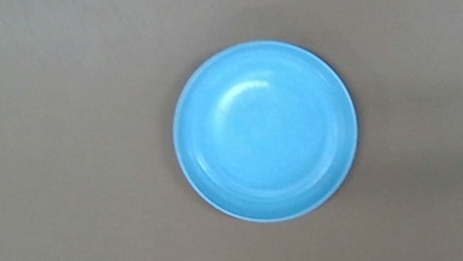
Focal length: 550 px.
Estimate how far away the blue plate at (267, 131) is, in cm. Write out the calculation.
Real span ≈ 20.2 cm
Edge pixels: (173, 131), (358, 131)
Span in pixels = 358 - 173 = 185 px
Distance from the camera = focal length × real span / span in pixels = 550 × 20.2 / 185 = 60.1 cm
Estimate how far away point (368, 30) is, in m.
0.605
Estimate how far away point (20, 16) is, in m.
0.602
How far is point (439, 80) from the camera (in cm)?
61.2
